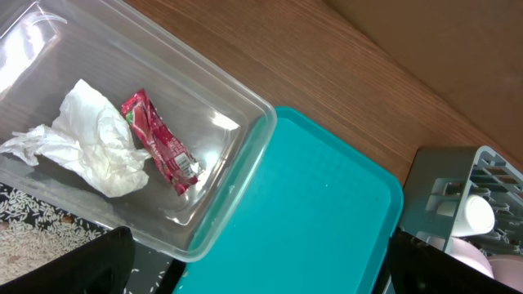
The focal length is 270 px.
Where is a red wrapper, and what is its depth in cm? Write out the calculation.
Pixel: (176, 164)
Opposite edges: (129, 100), (191, 184)
Size in the image = √((191 - 129)² + (184 - 100)²) = 104 px
Physical size ≈ 12.9 cm
Depth = focal length × physical size / size in the image = 270 × 12.9 / 104 = 33.5 cm
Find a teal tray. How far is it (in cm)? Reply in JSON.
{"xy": [302, 242], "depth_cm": 40.9}
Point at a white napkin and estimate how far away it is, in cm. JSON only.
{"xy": [86, 142], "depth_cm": 28.6}
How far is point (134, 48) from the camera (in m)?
0.339
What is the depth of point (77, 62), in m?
0.321
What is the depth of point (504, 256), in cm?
42.6
